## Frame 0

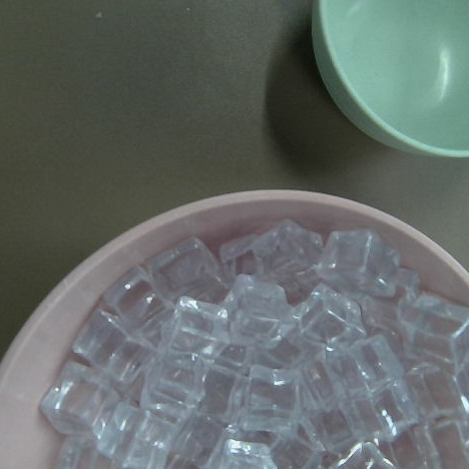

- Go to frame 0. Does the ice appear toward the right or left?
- right
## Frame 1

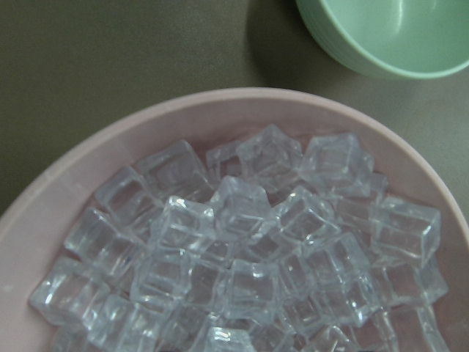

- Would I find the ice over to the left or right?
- left
